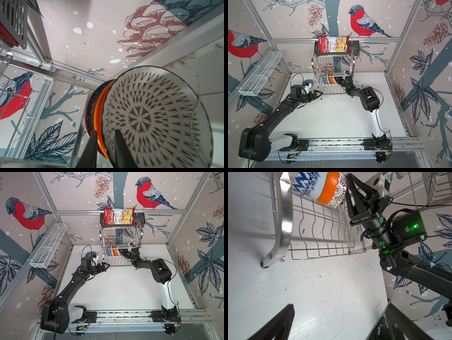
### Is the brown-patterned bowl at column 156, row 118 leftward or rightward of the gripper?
Easy: right.

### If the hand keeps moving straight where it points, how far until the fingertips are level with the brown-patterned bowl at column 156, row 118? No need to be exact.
Roughly 4 cm ahead of the tips.

